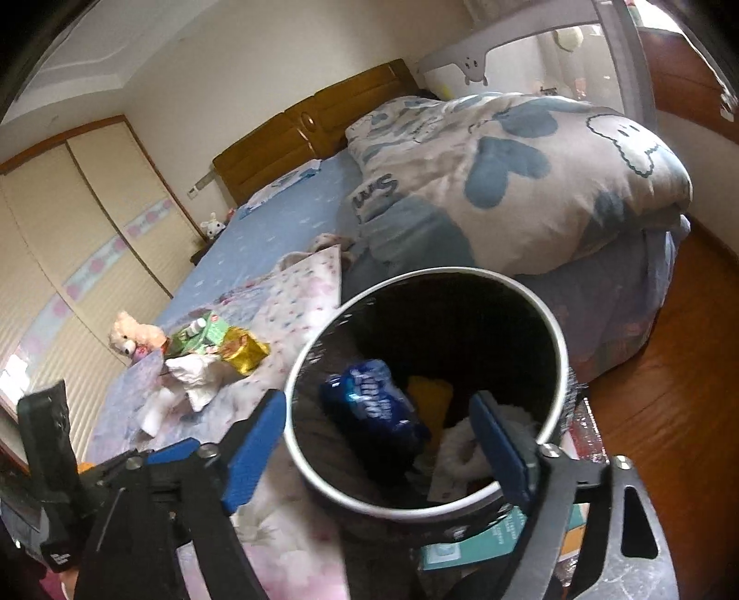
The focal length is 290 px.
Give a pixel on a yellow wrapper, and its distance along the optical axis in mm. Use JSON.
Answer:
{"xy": [242, 353], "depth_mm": 282}

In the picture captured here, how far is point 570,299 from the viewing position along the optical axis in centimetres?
36.3

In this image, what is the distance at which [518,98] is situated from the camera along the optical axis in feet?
1.523

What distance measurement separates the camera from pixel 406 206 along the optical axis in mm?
355

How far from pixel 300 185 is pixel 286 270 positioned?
1388 millimetres

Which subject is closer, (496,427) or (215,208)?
(496,427)

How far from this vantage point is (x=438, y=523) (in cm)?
12.0

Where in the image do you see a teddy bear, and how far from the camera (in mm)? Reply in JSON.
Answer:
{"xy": [131, 337], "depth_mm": 589}

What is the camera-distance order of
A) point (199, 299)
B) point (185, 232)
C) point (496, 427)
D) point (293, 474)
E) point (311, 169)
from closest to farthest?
point (496, 427), point (293, 474), point (199, 299), point (311, 169), point (185, 232)

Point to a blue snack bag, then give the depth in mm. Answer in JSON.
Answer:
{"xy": [374, 406], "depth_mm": 234}

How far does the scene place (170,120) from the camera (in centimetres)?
157.3

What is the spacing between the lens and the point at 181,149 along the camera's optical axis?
1.784 m

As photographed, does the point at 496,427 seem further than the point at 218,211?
No

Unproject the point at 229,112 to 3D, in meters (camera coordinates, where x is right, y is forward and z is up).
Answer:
(-1.211, 1.671, 1.692)

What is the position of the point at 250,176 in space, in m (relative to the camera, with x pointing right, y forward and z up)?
(-1.044, 2.008, 1.178)

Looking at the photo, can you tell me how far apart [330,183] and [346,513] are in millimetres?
1338

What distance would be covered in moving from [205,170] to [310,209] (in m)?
1.806

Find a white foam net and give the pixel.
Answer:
[466,454]

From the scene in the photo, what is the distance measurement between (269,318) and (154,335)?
0.594 m

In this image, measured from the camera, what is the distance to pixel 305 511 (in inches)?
6.21

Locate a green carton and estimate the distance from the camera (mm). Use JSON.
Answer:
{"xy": [201, 332], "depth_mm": 349}

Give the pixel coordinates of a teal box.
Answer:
(471, 544)

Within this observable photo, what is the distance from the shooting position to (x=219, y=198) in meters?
2.150
